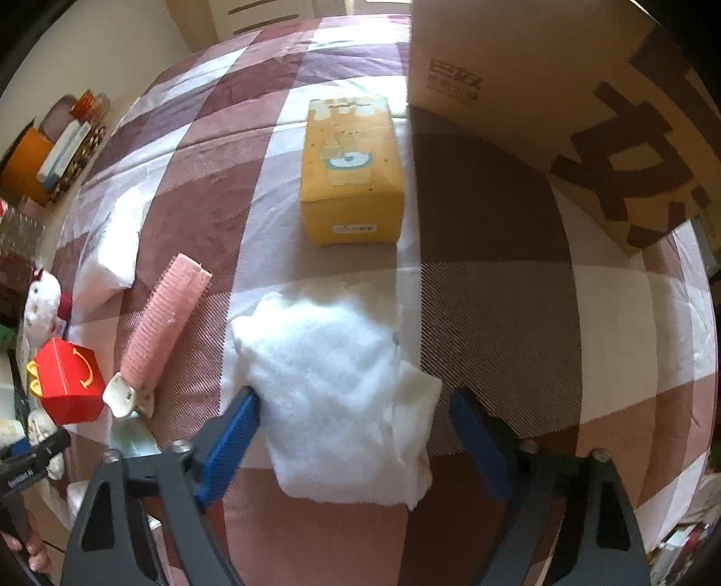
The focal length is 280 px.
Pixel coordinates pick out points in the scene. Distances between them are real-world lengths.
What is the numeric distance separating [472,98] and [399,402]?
19.6cm

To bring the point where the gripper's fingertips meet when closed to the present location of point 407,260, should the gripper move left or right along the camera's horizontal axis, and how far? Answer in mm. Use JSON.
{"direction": "right", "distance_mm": 28}

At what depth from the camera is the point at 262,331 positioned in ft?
0.358

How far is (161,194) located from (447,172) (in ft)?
0.747

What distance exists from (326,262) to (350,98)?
10.0 cm

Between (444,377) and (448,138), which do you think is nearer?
(444,377)

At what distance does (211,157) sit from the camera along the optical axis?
18.1 centimetres

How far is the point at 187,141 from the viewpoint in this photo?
19.2cm

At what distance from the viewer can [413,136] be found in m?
0.169

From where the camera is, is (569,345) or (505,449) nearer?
(505,449)

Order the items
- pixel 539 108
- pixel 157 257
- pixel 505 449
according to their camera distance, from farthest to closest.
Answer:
1. pixel 157 257
2. pixel 539 108
3. pixel 505 449

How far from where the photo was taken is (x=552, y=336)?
13.1 centimetres

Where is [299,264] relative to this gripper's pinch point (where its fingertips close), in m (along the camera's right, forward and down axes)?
(-0.032, 0.022, -0.063)

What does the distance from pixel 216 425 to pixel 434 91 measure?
0.238 m

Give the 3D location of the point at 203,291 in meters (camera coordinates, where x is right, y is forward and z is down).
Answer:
(-0.093, 0.153, -0.012)

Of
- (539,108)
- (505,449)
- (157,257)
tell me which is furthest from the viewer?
(157,257)

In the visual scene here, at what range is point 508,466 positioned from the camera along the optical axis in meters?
0.061

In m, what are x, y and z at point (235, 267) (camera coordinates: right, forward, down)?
(-0.072, 0.155, -0.027)

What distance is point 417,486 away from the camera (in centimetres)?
9.7

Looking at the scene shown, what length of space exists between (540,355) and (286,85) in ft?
1.007

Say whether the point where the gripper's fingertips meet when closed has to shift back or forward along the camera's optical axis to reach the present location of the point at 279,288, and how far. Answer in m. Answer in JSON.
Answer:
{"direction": "forward", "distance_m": 0.020}

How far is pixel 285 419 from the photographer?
100mm

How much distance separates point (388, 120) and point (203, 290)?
140 millimetres

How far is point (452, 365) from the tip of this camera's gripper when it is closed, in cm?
5.0

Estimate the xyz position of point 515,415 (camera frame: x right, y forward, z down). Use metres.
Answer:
(0.087, 0.124, 0.056)

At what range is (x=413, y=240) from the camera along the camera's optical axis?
15.0 centimetres
